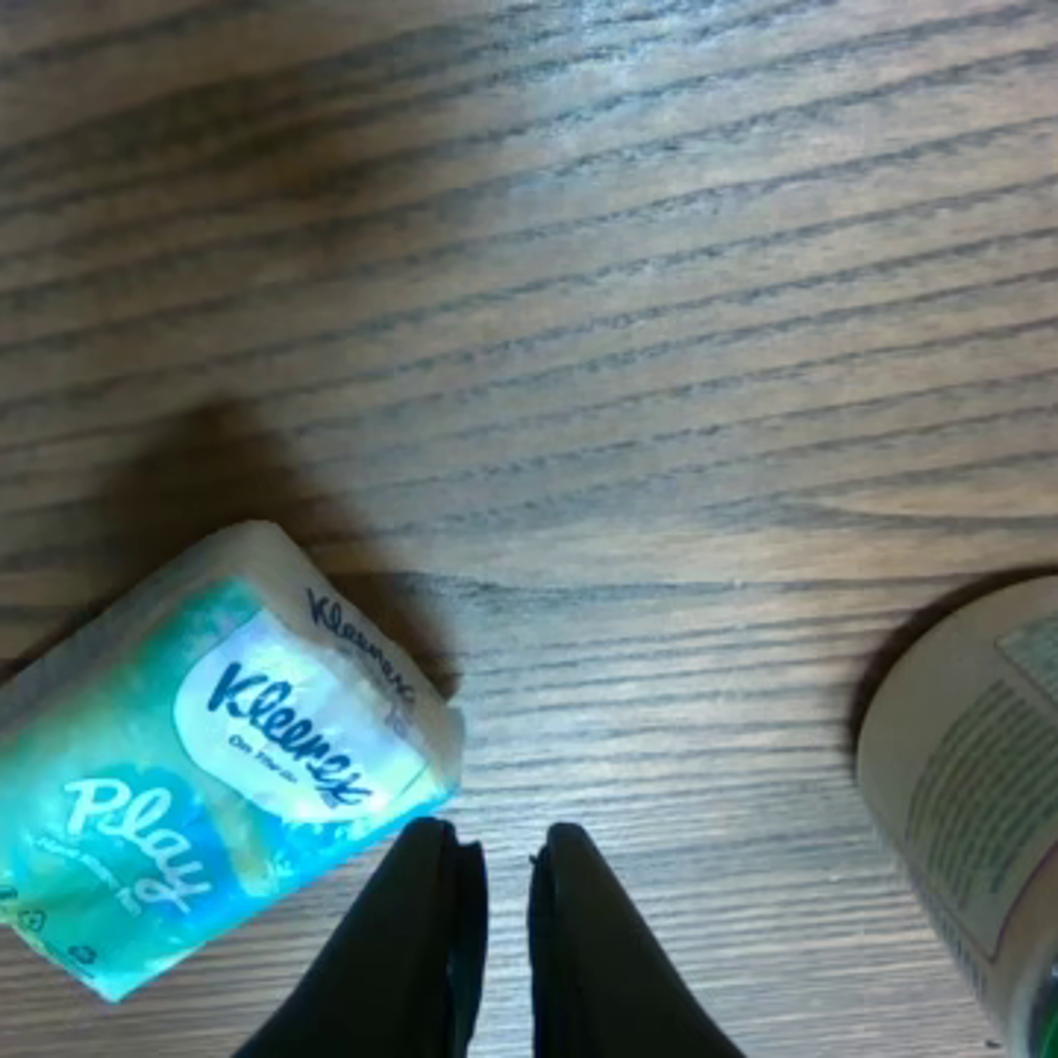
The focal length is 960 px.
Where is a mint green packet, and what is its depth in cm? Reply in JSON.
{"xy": [224, 739], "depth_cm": 13.4}
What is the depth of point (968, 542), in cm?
16.3
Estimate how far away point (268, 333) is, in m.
0.139
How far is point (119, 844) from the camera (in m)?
0.146
